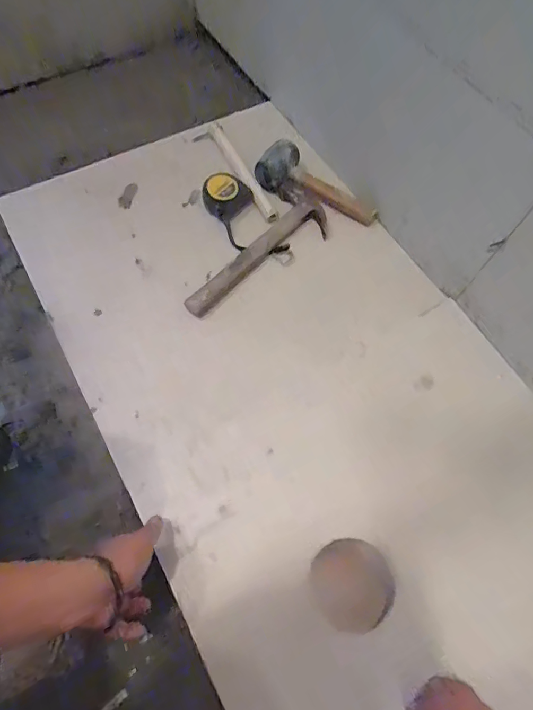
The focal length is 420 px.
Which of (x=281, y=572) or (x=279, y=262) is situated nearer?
(x=281, y=572)

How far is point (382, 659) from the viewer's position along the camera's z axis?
1.732ft

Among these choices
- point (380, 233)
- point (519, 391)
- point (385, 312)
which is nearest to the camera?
point (519, 391)

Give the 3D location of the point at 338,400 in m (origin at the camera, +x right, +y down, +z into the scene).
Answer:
(0.107, 0.067, 0.632)

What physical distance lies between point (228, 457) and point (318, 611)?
229 mm

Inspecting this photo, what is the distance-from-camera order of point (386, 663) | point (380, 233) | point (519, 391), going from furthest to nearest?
1. point (380, 233)
2. point (519, 391)
3. point (386, 663)

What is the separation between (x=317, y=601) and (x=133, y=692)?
0.809 feet

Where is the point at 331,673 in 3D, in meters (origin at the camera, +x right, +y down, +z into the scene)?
(0.080, 0.396, 0.529)

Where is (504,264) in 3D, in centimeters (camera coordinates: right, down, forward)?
(36.2, -13.7, 64.6)

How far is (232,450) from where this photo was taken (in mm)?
590

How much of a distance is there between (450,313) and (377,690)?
1.733 feet

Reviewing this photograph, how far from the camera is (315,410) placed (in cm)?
62.1

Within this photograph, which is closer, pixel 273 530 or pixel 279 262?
pixel 273 530

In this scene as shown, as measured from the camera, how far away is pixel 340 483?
586 millimetres

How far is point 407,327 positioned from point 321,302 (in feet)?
0.476

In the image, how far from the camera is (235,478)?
0.574m

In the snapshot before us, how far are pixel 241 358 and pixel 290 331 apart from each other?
9.2 centimetres

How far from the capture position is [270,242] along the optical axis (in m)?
0.741

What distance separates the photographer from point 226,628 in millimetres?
540

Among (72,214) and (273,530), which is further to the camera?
(72,214)

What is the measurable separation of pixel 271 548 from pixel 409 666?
21.5 cm

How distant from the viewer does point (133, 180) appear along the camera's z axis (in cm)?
78.9

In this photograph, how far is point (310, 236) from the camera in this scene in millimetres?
754
